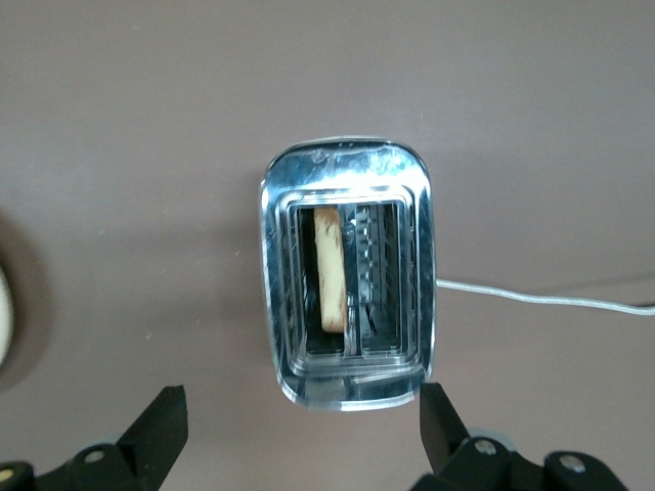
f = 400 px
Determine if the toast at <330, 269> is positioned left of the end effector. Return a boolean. False
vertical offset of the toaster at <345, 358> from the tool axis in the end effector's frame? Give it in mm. Move 67 mm down.
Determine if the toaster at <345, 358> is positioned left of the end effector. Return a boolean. False
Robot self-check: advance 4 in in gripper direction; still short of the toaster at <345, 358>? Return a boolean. True
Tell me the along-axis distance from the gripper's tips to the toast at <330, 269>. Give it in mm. 188 mm ahead.
